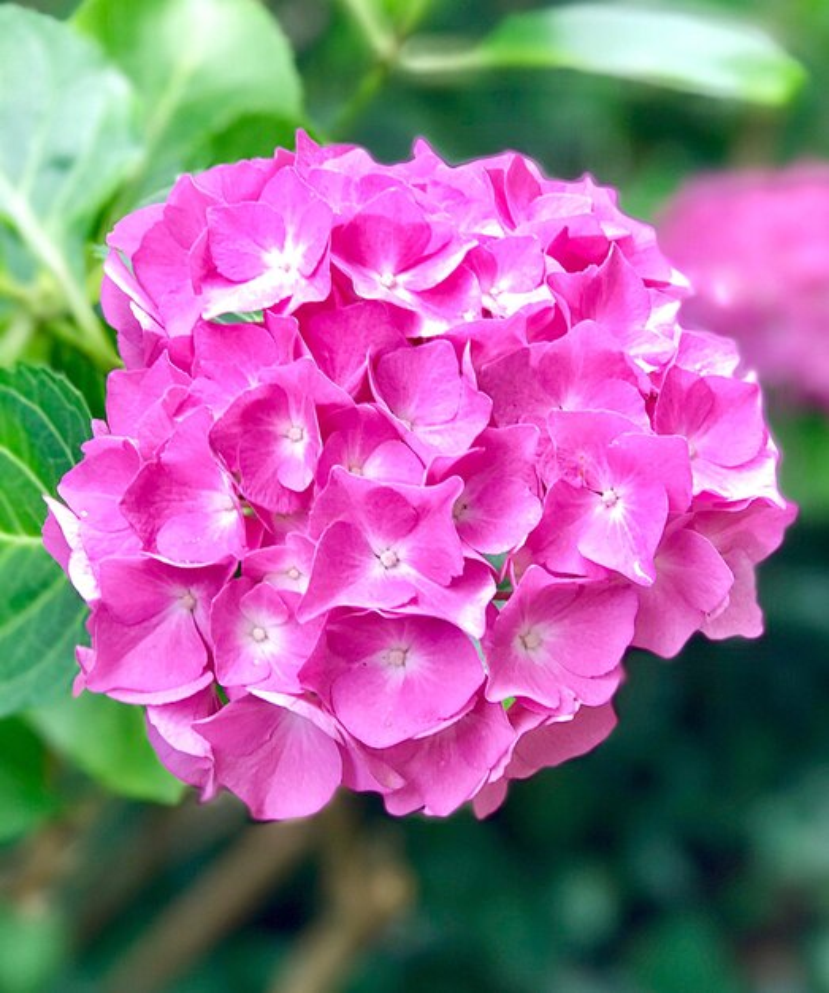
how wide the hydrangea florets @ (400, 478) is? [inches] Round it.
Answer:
6 inches
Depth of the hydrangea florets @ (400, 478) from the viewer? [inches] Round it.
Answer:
19 inches
